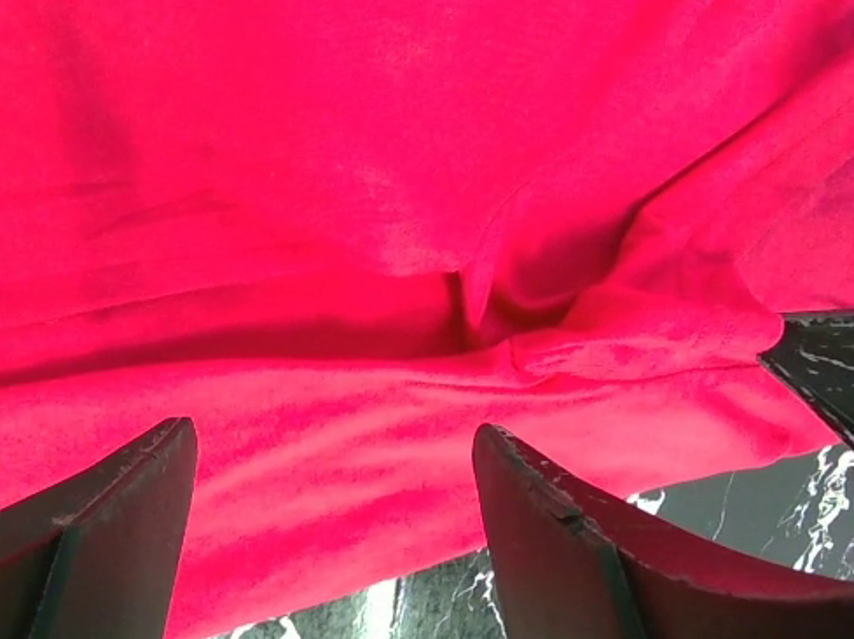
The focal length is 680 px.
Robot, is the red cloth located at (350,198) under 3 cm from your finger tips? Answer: No
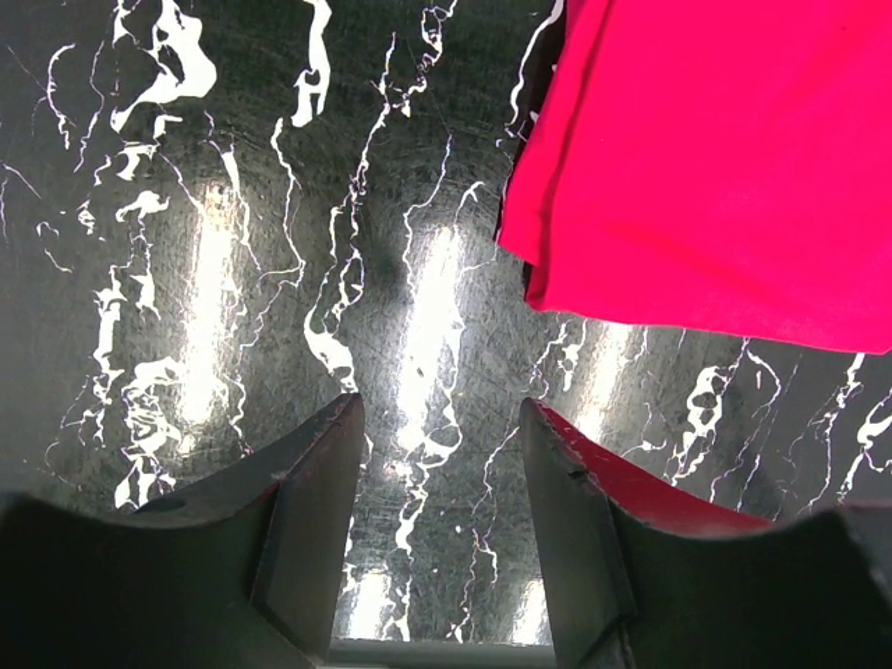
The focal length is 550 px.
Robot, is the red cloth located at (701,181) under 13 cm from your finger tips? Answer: No
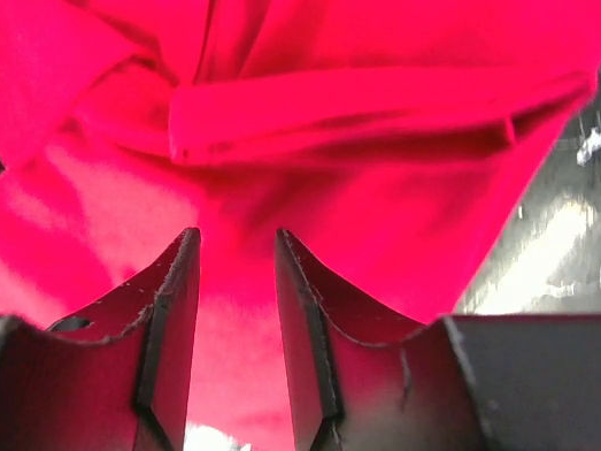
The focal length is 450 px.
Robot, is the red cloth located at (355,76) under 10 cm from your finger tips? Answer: Yes
